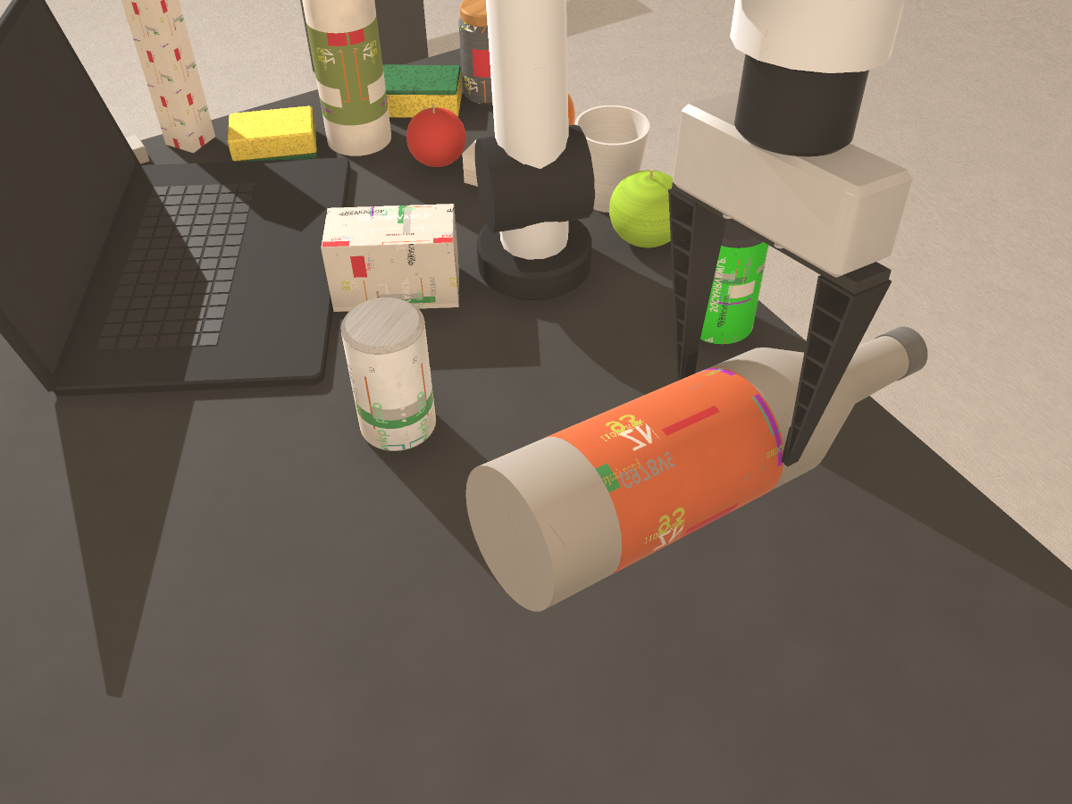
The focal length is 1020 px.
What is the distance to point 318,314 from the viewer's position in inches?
38.51

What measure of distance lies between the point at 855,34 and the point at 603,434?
21.0 cm

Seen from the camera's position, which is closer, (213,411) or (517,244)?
(213,411)

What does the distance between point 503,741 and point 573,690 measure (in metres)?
0.061

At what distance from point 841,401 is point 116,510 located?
1.909 feet

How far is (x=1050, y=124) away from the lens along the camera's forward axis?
2626 millimetres

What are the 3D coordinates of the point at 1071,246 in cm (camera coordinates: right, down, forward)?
(119.5, -34.8, 227.6)

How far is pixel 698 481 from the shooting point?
504mm

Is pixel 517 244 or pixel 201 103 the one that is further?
pixel 201 103

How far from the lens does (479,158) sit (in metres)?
0.962

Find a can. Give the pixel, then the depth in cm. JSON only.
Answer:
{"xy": [389, 372], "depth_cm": 80.1}

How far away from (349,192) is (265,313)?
8.79 inches

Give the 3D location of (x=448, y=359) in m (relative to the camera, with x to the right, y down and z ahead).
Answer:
(-0.082, -0.040, 0.950)

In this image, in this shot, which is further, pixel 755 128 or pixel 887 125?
pixel 887 125

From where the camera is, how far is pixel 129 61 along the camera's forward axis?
9.518 feet

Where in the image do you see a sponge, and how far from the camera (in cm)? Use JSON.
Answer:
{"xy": [272, 135], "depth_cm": 115.9}

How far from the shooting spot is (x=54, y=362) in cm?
91.8

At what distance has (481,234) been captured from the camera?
1.025 m

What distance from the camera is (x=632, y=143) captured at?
103.8 cm
